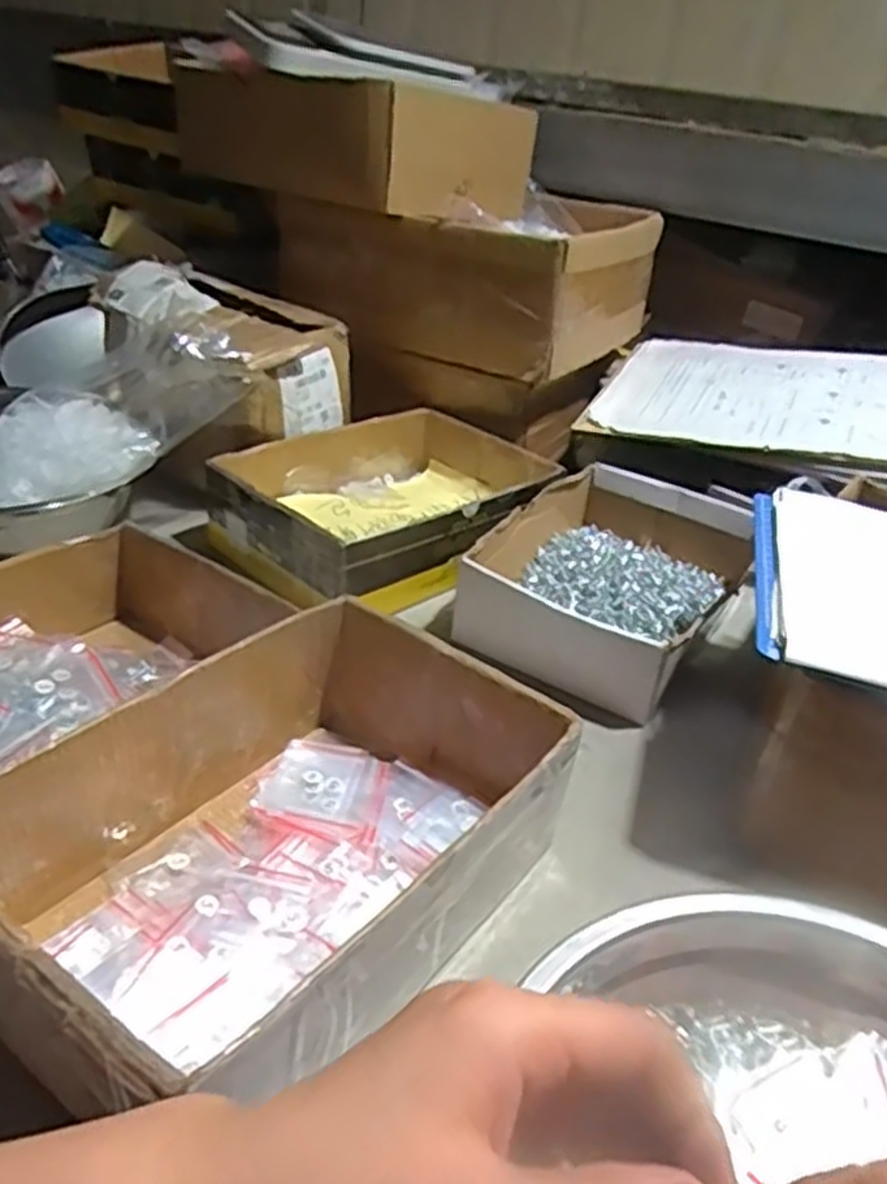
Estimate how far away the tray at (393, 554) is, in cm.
72.5
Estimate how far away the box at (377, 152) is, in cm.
82.9
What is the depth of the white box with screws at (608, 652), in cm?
67.0
